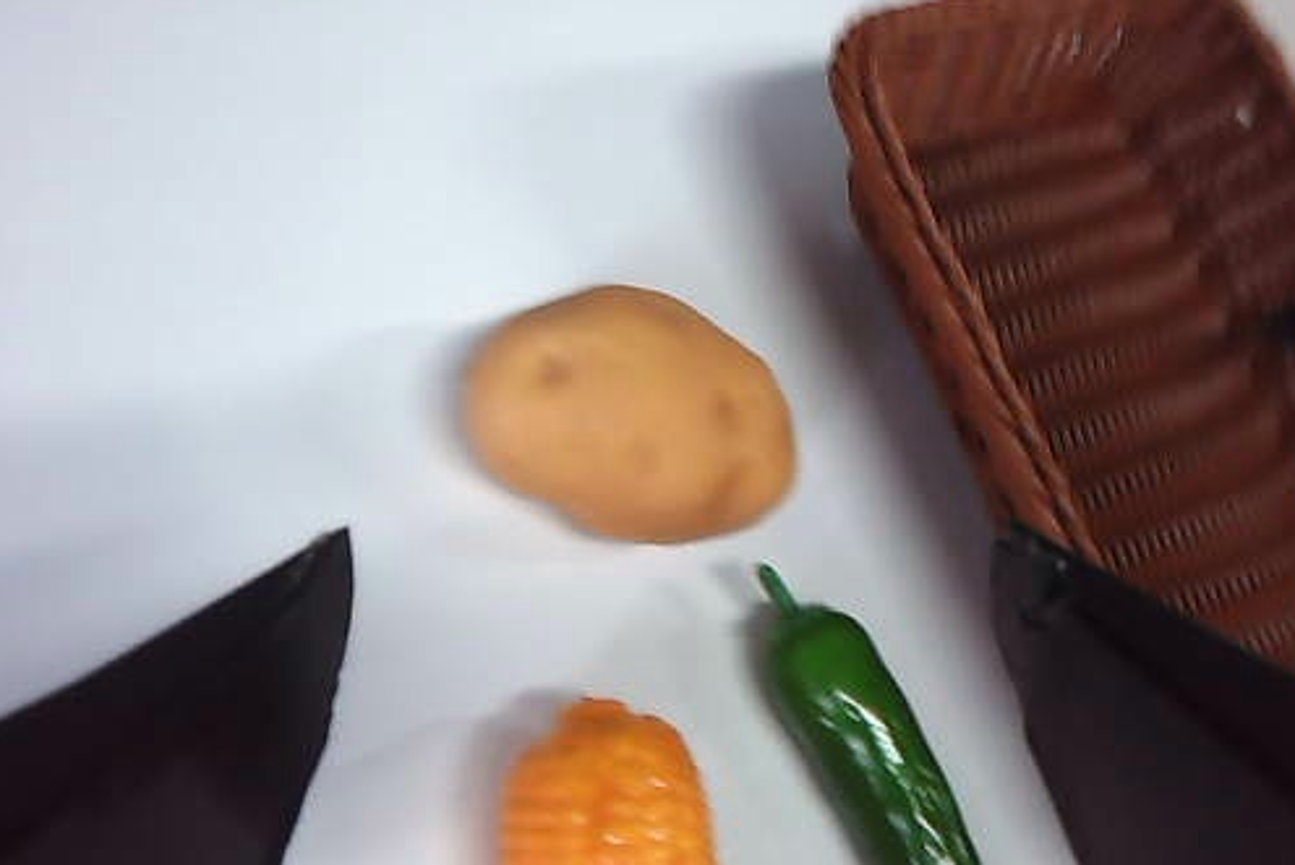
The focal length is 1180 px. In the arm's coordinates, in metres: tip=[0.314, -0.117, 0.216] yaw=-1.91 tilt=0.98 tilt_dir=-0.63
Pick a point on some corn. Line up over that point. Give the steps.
Corn: at (609, 850)
Going straight down, the gripper lands at: (360, 843)
Error right in the picture ≈ 0.042 m
Error up in the picture ≈ -0.007 m
Picture right, in the arm's axes = (cos(yaw), sin(yaw)) = (cos(-1.91), sin(-1.91)) = (-0.333, -0.943)
Picture up, in the arm's axes = (-sin(yaw), cos(yaw)) = (0.943, -0.333)
Move = error right * picture right + error up * picture up = 0.042 * (-0.333, -0.943) + (-0.007) * (0.943, -0.333) = (-0.021, -0.037) m
New position = tip + move = (0.314, -0.117) + (-0.021, -0.037) = (0.293, -0.154) m
Length of the move = sqrt((-0.021)^2 + (-0.037)^2) = 0.043 m
Already lined up (within 0.02 m)? 0.043 >= 0.02, so no
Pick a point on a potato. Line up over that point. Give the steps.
Potato: at (633, 414)
Going straight down, the gripper lands at: (360, 843)
Error right in the picture ≈ 0.042 m
Error up in the picture ≈ 0.091 m
Picture right, in the arm's axes = (cos(yaw), sin(yaw)) = (cos(-1.91), sin(-1.91)) = (-0.333, -0.943)
Picture up, in the arm's axes = (-sin(yaw), cos(yaw)) = (0.943, -0.333)
Move = error right * picture right + error up * picture up = 0.042 * (-0.333, -0.943) + 0.091 * (0.943, -0.333) = (0.072, -0.070) m
New position = tip + move = (0.314, -0.117) + (0.072, -0.070) = (0.386, -0.187) m
Length of the move = sqrt(0.072^2 + (-0.070)^2) = 0.100 m
Already lined up (within 0.02 m)? 0.100 >= 0.02, so no
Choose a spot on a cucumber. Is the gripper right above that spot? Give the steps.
Cucumber: at (878, 759)
Going straight down, the gripper lands at: (360, 843)
Error right in the picture ≈ 0.124 m
Error up in the picture ≈ 0.021 m
Picture right, in the arm's axes = (cos(yaw), sin(yaw)) = (cos(-1.91), sin(-1.91)) = (-0.333, -0.943)
Picture up, in the arm's axes = (-sin(yaw), cos(yaw)) = (0.943, -0.333)
Move = error right * picture right + error up * picture up = 0.124 * (-0.333, -0.943) + 0.021 * (0.943, -0.333) = (-0.021, -0.124) m
New position = tip + move = (0.314, -0.117) + (-0.021, -0.124) = (0.293, -0.241) m
Length of the move = sqrt((-0.021)^2 + (-0.124)^2) = 0.126 m
Lined up (within 0.02 m)? 0.126 >= 0.02, so no
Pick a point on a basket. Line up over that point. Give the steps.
Basket: at (1126, 278)
Going straight down, the gripper lands at: (360, 843)
Error right in the picture ≈ 0.243 m
Error up in the picture ≈ 0.200 m
Picture right, in the arm's axes = (cos(yaw), sin(yaw)) = (cos(-1.91), sin(-1.91)) = (-0.333, -0.943)
Picture up, in the arm's axes = (-sin(yaw), cos(yaw)) = (0.943, -0.333)
Move = error right * picture right + error up * picture up = 0.243 * (-0.333, -0.943) + 0.200 * (0.943, -0.333) = (0.108, -0.296) m
New position = tip + move = (0.314, -0.117) + (0.108, -0.296) = (0.422, -0.413) m
Length of the move = sqrt(0.108^2 + (-0.296)^2) = 0.315 m
Already lined up (within 0.02 m)? 0.315 >= 0.02, so no
